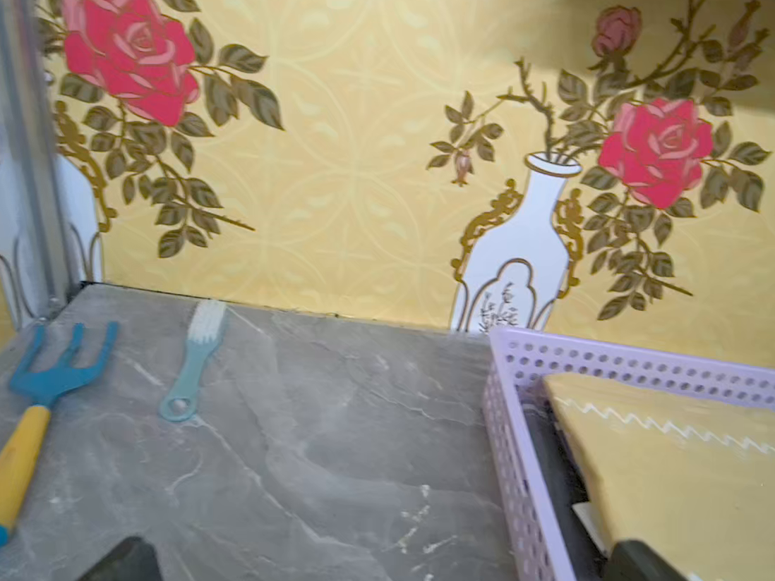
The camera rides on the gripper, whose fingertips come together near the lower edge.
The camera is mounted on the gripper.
Would a move to the left bring the gripper in line with the pale brush?
[A] Yes
[B] No
-> A
If the gripper moves 20 centimeters in the direction it points, is it still short of the pale brush, or not?
[A] No
[B] Yes
-> B
